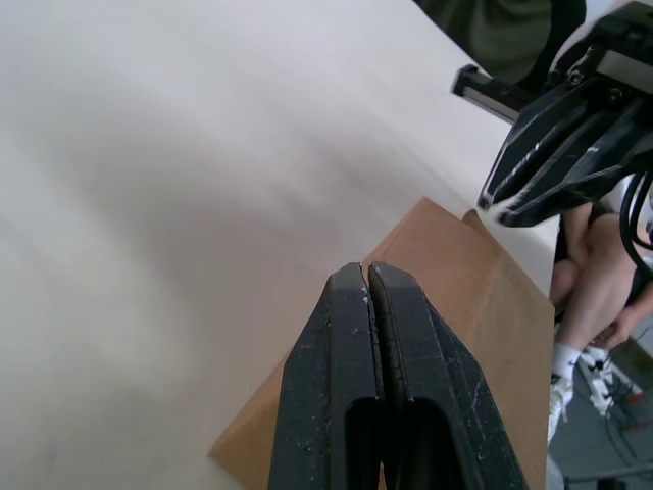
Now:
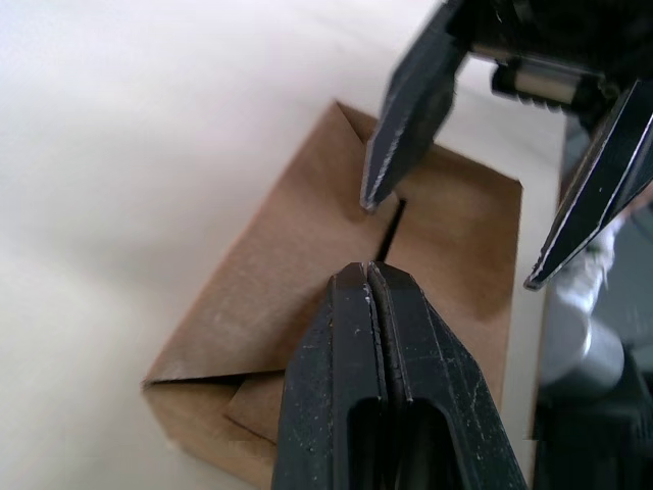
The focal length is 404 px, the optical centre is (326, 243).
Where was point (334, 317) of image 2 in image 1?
on the gripper
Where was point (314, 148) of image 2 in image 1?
[413, 225]
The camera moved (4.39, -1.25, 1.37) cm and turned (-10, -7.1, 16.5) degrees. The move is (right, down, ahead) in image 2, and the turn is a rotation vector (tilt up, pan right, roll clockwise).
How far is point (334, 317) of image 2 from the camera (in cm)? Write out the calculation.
Match in image 1: it moves with the camera, so can't triangulate
Estimated depth: about 7.1 cm
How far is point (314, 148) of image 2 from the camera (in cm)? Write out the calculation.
Match in image 1: (413, 225)
Lens distortion: small
With the camera's turn undone = (413, 225) rotated by (10, 7.1, -16.5) degrees = (450, 119)
Shift in x = 450 - 314 = 136 px
Pixels from centre = 450 - 326 = 124 px
Depth = (focal length * move right - pixels from centre * move ahead) / shift = (404 * 4.39 - 124 * 1.37) / 136 = (1773.56 - 169.88) / 136 = 1603.68 / 136 = 11.8 cm
